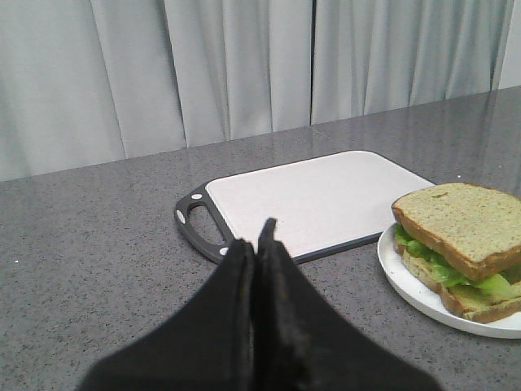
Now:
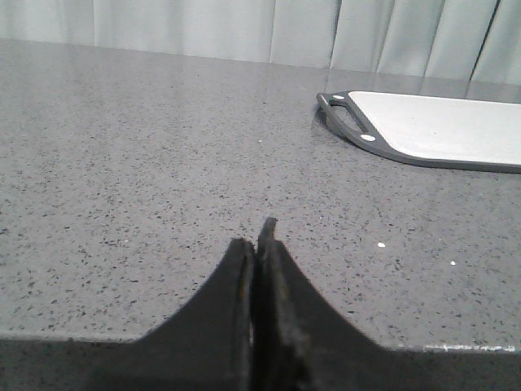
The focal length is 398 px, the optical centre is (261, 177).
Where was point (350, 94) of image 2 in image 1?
[207, 187]
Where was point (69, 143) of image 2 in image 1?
out of view
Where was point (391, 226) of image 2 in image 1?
hidden
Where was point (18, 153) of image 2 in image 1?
out of view
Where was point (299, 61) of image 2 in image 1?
[156, 148]
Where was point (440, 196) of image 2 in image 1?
hidden
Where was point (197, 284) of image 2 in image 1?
out of view
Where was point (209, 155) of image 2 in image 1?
[74, 337]
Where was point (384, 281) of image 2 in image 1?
out of view
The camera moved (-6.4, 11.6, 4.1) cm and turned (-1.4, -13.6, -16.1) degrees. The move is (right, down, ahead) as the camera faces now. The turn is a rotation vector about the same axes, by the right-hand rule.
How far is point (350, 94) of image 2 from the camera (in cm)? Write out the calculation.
In image 1: (207, 187)
Lens distortion: small
With the camera's turn undone = (207, 187) rotated by (1.4, 13.6, 16.1) degrees = (301, 175)
Shift in y = 175 − 94 = 81 px
Pixels from centre = 175 − 177 = -2 px
Depth = (focal length × move down − pixels from centre × move ahead) ÷ shift = (398 × 11.6 − (-2) × 4.1) ÷ 81 = (4616.8 − (-8.2)) ÷ 81 = 4625 ÷ 81 = 57.1 cm
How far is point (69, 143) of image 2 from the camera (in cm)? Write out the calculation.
In image 1: out of view, so can't triangulate
Estimated depth ≈ 35.1 cm
